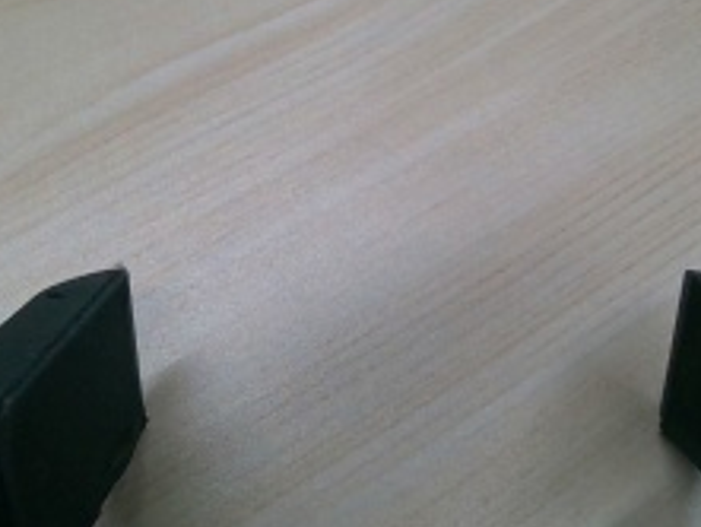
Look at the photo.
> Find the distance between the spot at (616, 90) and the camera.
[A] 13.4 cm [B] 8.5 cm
[A]
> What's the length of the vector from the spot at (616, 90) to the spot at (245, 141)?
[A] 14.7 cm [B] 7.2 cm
[B]
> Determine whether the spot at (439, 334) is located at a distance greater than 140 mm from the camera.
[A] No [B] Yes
[A]
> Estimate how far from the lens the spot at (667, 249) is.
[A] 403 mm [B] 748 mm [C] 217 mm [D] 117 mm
[D]
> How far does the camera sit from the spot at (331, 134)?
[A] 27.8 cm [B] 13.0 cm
[B]
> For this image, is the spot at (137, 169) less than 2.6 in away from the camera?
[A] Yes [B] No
[B]
